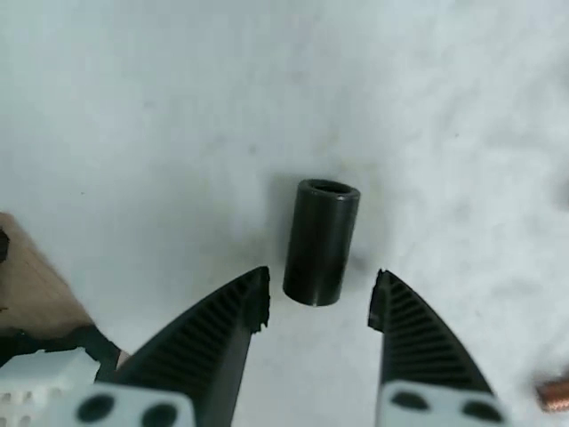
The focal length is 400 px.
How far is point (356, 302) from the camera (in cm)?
12.8
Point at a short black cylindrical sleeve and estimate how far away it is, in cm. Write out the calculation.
Location: (322, 235)
Edge pixels: (308, 305), (330, 181)
Apparent span = √((330 − 308)² + (305 − 181)²) = 126 px
Real span ≈ 3.6 cm
Depth = focal length × real span ÷ apparent span = 400 × 3.6 ÷ 126 = 11.4 cm
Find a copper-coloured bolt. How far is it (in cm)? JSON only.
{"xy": [552, 393], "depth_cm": 12.6}
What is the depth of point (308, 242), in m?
0.11
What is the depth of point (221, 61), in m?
0.11
